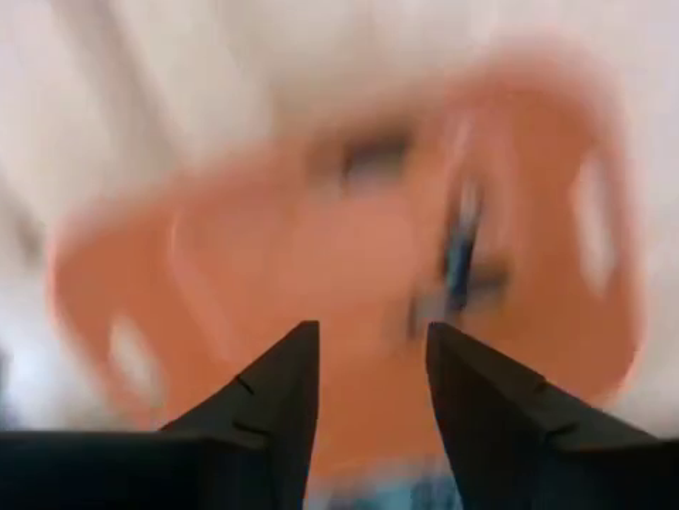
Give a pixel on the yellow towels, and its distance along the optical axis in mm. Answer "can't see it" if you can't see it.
can't see it
